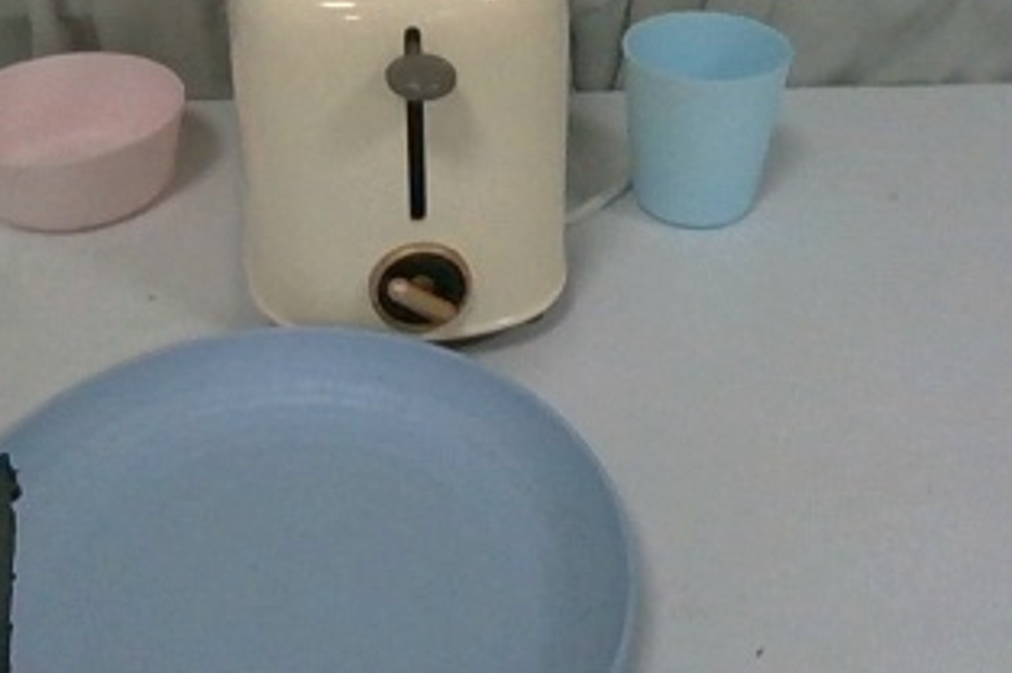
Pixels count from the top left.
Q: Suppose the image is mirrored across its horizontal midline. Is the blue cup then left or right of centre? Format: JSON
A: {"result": "right"}
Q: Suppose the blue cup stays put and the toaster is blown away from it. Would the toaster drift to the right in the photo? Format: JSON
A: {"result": "no"}
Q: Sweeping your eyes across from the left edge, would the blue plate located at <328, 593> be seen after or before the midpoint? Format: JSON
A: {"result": "before"}
